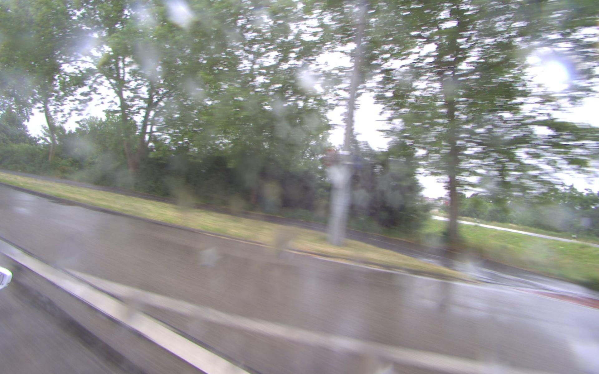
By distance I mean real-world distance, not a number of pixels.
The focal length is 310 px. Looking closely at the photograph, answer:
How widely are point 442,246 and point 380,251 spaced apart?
466 centimetres

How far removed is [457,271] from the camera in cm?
915

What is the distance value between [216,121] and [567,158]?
47.3 ft

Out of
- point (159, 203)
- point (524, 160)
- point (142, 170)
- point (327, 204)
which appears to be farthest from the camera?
point (142, 170)

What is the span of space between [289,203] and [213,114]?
27.6 feet

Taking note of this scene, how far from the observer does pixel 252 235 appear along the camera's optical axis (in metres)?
10.1

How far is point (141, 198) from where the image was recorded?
18281 mm

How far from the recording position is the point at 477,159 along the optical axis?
534 inches

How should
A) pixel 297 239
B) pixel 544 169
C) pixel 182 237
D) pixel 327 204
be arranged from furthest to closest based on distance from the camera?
pixel 327 204
pixel 544 169
pixel 297 239
pixel 182 237

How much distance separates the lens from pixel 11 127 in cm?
4694

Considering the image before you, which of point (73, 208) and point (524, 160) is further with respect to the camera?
point (524, 160)

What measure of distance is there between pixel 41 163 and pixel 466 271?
35274 mm

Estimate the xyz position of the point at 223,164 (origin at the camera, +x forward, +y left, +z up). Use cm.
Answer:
(2094, 527, 203)

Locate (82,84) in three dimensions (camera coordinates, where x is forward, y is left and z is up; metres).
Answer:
(18.13, 12.86, 6.31)

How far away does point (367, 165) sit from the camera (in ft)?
61.3

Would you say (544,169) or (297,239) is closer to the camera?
(297,239)

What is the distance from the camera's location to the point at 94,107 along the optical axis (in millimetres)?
19844

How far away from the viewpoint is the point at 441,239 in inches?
548

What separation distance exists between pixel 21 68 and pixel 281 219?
65.4 ft

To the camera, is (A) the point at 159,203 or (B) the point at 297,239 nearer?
(B) the point at 297,239

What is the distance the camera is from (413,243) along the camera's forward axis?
552 inches

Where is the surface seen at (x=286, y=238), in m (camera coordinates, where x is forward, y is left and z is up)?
(10.37, 0.49, -1.41)

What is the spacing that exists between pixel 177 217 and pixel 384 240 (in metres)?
8.84
